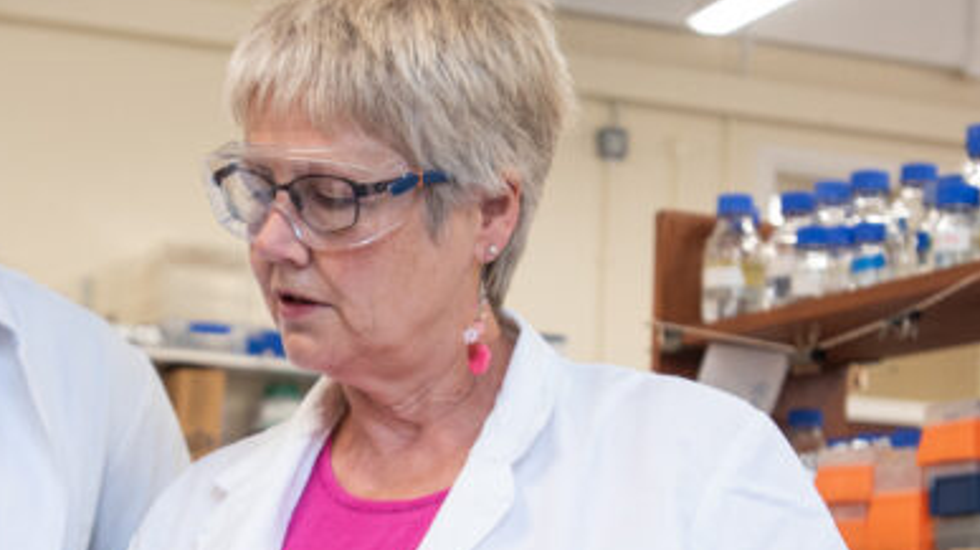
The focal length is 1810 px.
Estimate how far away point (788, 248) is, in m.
3.066
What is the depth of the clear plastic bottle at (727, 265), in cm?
318.0
